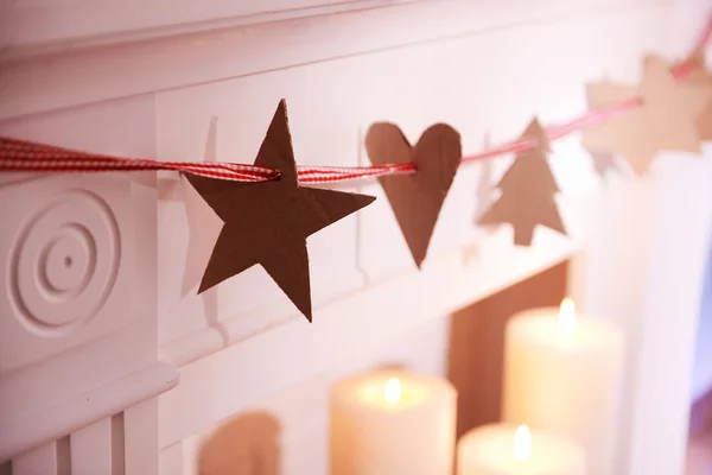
**Which is nearer to the camera, would you say: the paper heart ornament at pixel (419, 184) or the carved circular medallion at pixel (64, 263)?**
Of the two, the paper heart ornament at pixel (419, 184) and the carved circular medallion at pixel (64, 263), the one nearest the camera is the carved circular medallion.

**Which is nearer to the camera, would you say: the paper christmas tree ornament at pixel (527, 191) or the brown paper star ornament at pixel (271, 219)?**
Of the two, the paper christmas tree ornament at pixel (527, 191) and the brown paper star ornament at pixel (271, 219), the one nearest the camera is the brown paper star ornament.

**Please estimate the real-world length of the paper christmas tree ornament at pixel (527, 191), taking its longest visible dimension. I need it in cm.**
The longest side of the paper christmas tree ornament at pixel (527, 191) is approximately 8.2 cm.

**For my lab report, what is the width of the carved circular medallion at pixel (64, 263), in cm?**
The estimated width of the carved circular medallion at pixel (64, 263) is 7.3 cm.

